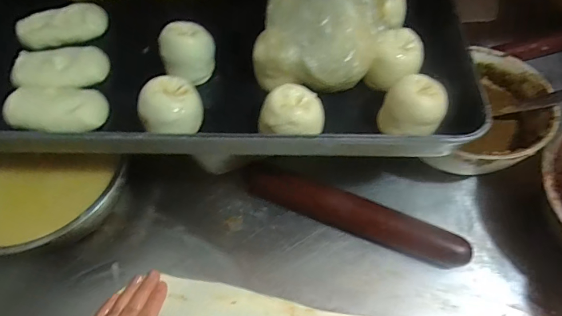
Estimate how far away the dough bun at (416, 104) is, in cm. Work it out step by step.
Edge pixels: (377, 112), (447, 111)
Actual size: about 6.9 cm
Size in pixels = sqrt((447 - 377)^2 + (112 - 111)^2) = 70 px
Focal length: about 370 px
Distance = focal length * actual size / size in pixels = 370 * 6.9 / 70 = 36.5 cm
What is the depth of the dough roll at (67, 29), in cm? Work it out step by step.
Edge pixels: (15, 35), (108, 16)
Actual size: about 12.9 cm
Size in pixels = sqrt((108 - 15)^2 + (35 - 16)^2) = 95 px
Distance = focal length * actual size / size in pixels = 370 * 12.9 / 95 = 50.2 cm
